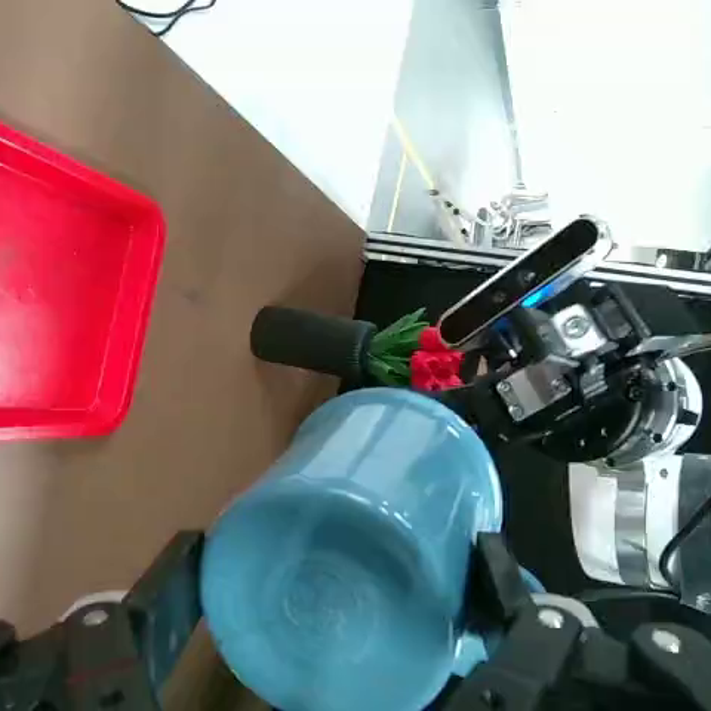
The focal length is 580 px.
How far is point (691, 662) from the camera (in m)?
0.09
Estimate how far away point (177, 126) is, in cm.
68.8
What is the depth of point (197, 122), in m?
0.72
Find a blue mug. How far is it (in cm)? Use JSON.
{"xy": [328, 584], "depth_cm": 12.9}
